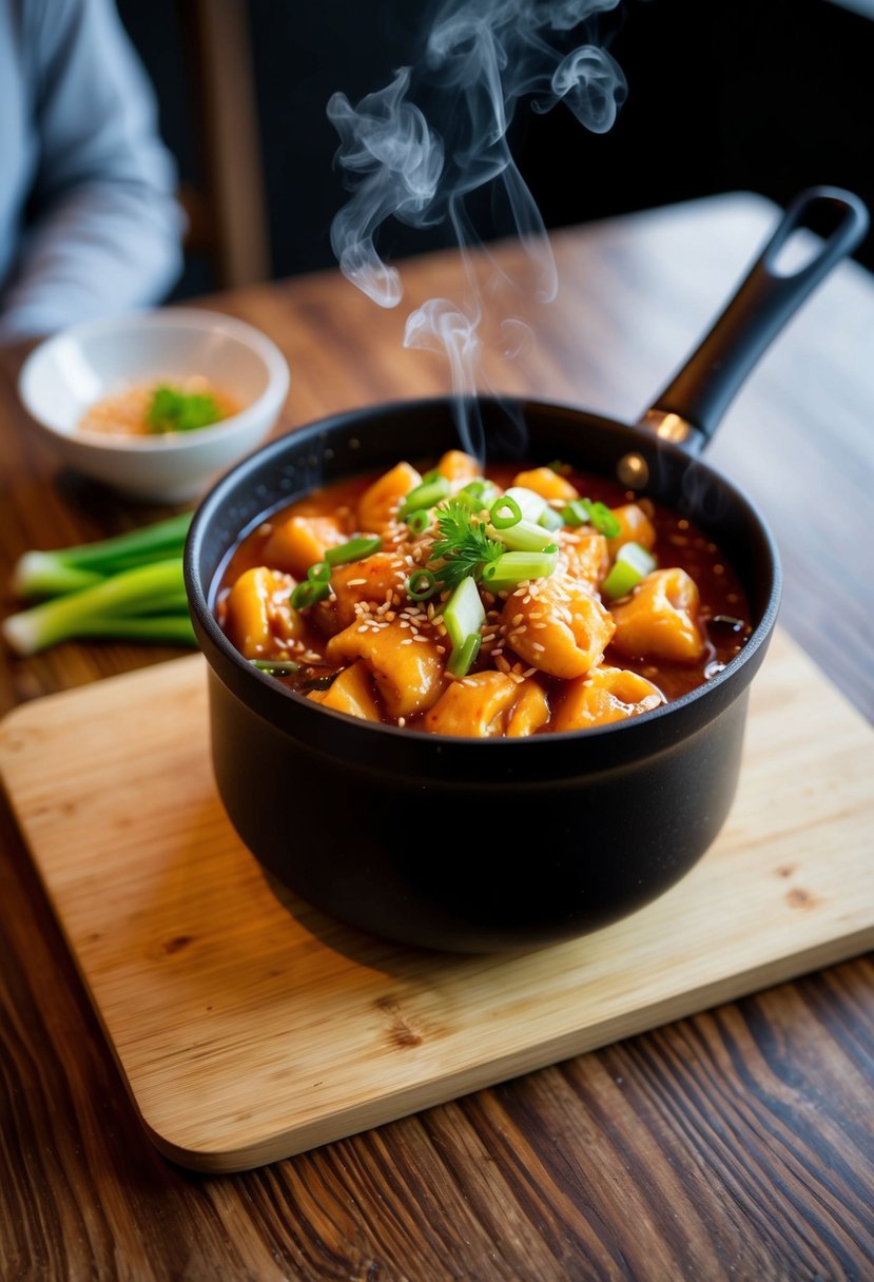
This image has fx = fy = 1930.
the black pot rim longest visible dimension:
0.177 meters.
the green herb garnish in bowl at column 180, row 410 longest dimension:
0.034 meters.
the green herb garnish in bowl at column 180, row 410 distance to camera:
0.870 meters.
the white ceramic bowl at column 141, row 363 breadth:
0.123 meters.
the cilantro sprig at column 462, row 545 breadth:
0.023 meters.
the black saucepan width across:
0.184 meters.
